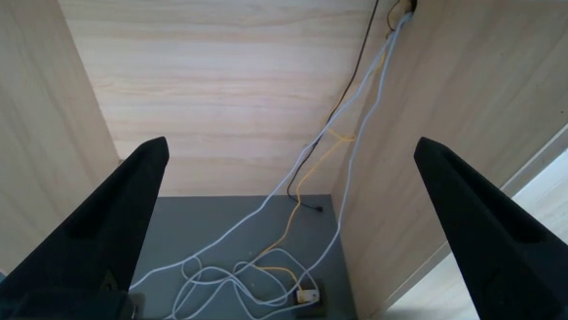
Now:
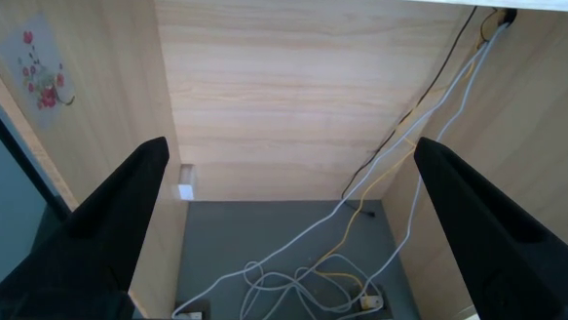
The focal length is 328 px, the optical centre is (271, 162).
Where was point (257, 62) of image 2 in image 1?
[172, 55]
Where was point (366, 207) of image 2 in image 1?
[314, 202]
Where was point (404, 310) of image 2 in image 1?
[341, 303]
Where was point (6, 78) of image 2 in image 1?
out of view
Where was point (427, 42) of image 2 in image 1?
[339, 33]
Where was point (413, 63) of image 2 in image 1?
[330, 55]
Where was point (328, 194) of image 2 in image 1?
[272, 189]
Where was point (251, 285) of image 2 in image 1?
[187, 279]
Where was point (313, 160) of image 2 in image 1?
[251, 154]
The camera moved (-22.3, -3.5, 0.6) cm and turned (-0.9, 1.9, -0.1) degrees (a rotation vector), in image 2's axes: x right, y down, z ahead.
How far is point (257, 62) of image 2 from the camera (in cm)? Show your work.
Match in image 1: (172, 55)
Lens distortion: small
Without the rotation = (172, 55) rotated by (0.9, -1.9, 0.1) degrees = (160, 48)
Parallax in x = 160 − 257 = -97 px
Pixels from centre = 160 − 271 = -111 px
Depth = (focal length × move right − pixels from centre × move ahead) / parallax = (328 × (-22.3) − (-111) × 0.6) / (-97) = (-7314.4 − (-66.6)) / (-97) = -7247.8 / (-97) = 74.7 cm
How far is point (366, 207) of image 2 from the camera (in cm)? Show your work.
Match in image 1: (314, 202)
Lens distortion: small
Without the rotation = (314, 202) rotated by (0.9, -1.9, 0.1) degrees = (303, 197)
Parallax in x = 303 − 366 = -63 px
Pixels from centre = 303 − 271 = 32 px
Depth = (focal length × move right − pixels from centre × move ahead) / parallax = (328 × (-22.3) − 32 × 0.6) / (-63) = (-7314.4 − 19.2) / (-63) = -7333.6 / (-63) = 116.4 cm
